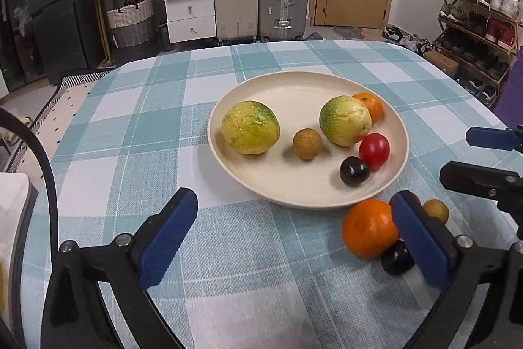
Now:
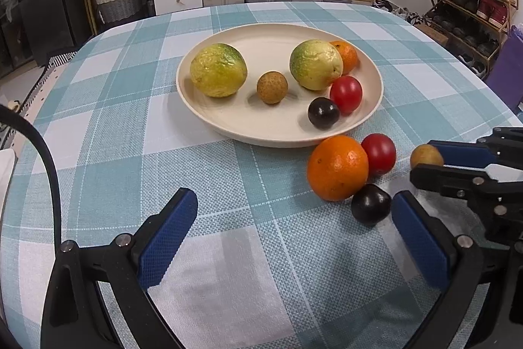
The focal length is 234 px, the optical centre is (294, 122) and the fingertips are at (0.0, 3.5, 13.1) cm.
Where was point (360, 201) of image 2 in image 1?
[389, 256]
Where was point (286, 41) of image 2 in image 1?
[312, 89]
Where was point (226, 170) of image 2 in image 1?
[264, 230]
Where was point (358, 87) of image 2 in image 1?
[385, 144]
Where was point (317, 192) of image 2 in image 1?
[352, 251]
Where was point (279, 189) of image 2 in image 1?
[315, 247]
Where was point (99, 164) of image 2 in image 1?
[130, 217]
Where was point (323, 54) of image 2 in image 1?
[354, 113]
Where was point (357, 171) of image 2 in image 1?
[389, 233]
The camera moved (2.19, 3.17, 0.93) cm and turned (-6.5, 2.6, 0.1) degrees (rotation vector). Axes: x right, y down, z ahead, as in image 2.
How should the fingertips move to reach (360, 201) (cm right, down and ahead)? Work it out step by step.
In image 1: (389, 256)
Lens distortion: too large to triangulate
Depth ≈ 15.4 cm
Right of the camera ≈ 4.7 cm
Down from the camera ≈ 5.6 cm
Offset = (right, down, depth) − fingertips = (4.7, 5.6, 15.4) − (0.0, 3.5, 13.1) = (4.7, 2.1, 2.3) cm
Between the fingers? no
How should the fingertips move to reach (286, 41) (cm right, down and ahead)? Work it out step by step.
In image 1: (312, 89)
Lens distortion: too large to triangulate
Depth ≈ 32.2 cm
Right of the camera ≈ -1.1 cm
Down from the camera ≈ -11.7 cm
Offset = (right, down, depth) − fingertips = (-1.1, -11.7, 32.2) − (0.0, 3.5, 13.1) = (-1.1, -15.2, 19.1) cm
Between the fingers? no
